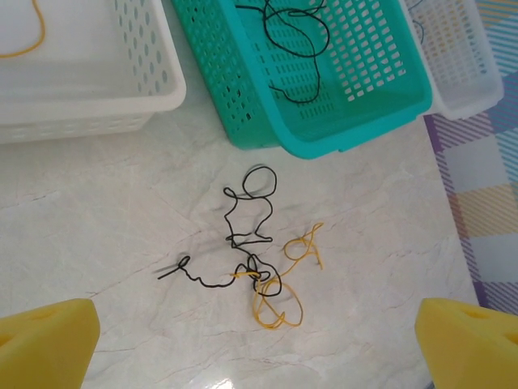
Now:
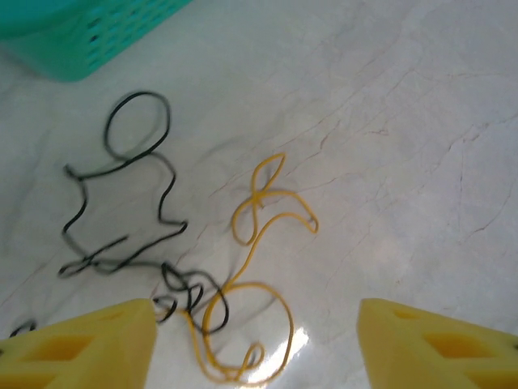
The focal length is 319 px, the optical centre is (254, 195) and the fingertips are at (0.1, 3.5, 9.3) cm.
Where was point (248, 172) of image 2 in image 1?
[298, 226]
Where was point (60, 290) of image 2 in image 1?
[203, 246]
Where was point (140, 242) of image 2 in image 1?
[244, 239]
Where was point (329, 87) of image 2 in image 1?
[343, 199]
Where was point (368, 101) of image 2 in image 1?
[358, 214]
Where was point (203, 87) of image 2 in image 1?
[291, 175]
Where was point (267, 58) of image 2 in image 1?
[320, 173]
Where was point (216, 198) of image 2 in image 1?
[280, 232]
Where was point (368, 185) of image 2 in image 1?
[347, 257]
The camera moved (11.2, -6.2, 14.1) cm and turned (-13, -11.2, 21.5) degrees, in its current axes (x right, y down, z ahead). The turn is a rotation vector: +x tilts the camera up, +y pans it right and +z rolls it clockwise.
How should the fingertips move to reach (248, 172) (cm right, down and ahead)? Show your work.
In image 1: (298, 226)
Lens distortion: small
With the camera's turn undone = (298, 226) rotated by (13, 11.2, -21.5) degrees = (359, 123)
Parallax in x = 359 - 248 = 111 px
Pixels from centre = 359 - 254 = 105 px
Depth = (focal length * move right - pixels from centre * move ahead) / parallax = (319 * 11.2 - 105 * 14.1) / 111 = (3572.8 - 1480.5) / 111 = 2092.3 / 111 = 18.8 cm
Right of the camera = (x - centre x) * depth / focal length = (248 - 254) * 18.8 / 319 = -0.4 cm
Down from the camera = (y - centre y) * depth / focal length = (172 - 195) * 18.8 / 319 = -1.4 cm
Offset = (right, down, depth) - fingertips = (-0.4, -1.4, 18.8) - (0.1, 3.5, 9.3) = (-0.5, -4.9, 9.5) cm
Between the fingers? no
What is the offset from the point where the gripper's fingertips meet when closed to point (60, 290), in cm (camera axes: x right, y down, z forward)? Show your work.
In image 1: (203, 246)
Lens distortion: small
With the camera's turn undone = (203, 246) rotated by (13, 11.2, -21.5) degrees = (273, 178)
Parallax in x = 273 - 60 = 213 px
Pixels from centre = 273 - 254 = 19 px
Depth = (focal length * move right - pixels from centre * move ahead) / parallax = (319 * 11.2 - 19 * 14.1) / 213 = (3572.8 - 267.9) / 213 = 3304.9 / 213 = 15.5 cm
Right of the camera ≈ -9.6 cm
Down from the camera ≈ 4.7 cm
Offset = (right, down, depth) - fingertips = (-9.6, 4.7, 15.5) - (0.1, 3.5, 9.3) = (-9.7, 1.2, 6.2) cm
Between the fingers? no
